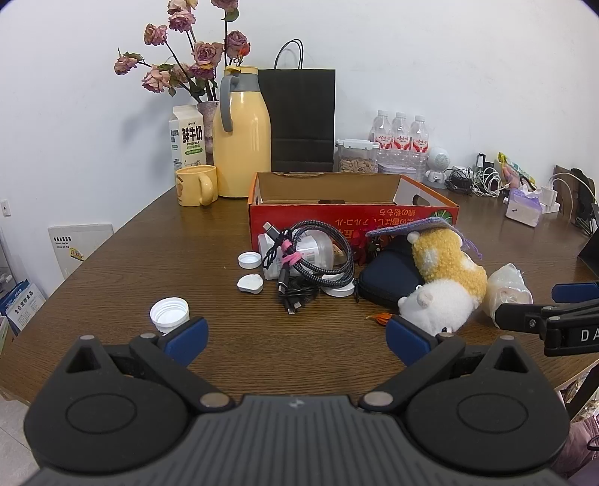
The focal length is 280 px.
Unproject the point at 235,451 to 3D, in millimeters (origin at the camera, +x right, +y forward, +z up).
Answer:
(-12, 42, -39)

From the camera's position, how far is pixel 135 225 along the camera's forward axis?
19.46 inches

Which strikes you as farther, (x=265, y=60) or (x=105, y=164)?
(x=105, y=164)

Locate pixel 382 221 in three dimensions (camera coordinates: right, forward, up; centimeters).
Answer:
(12.3, 39.2, 4.2)

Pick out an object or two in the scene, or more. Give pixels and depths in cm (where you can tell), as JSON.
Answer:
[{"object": "dark wooden table", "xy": [169, 262], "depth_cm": 36.8}, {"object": "yellow jug", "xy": [242, 142], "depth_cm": 57.7}, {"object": "red cardboard box", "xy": [337, 219]}]

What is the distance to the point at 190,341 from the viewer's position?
0.377 ft

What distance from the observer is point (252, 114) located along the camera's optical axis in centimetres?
56.2

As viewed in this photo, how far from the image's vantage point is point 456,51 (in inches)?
25.89

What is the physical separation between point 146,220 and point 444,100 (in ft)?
3.11

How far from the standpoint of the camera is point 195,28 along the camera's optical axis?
628 mm

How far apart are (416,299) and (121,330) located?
0.958 feet

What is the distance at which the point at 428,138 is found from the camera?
2.525ft

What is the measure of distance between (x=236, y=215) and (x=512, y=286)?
471 millimetres

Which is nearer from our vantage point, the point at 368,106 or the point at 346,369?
the point at 346,369

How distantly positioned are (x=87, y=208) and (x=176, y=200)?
60.2 centimetres

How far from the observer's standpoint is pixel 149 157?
0.82 metres

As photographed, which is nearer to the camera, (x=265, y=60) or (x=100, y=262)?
(x=100, y=262)

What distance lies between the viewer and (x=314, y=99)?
0.66 m
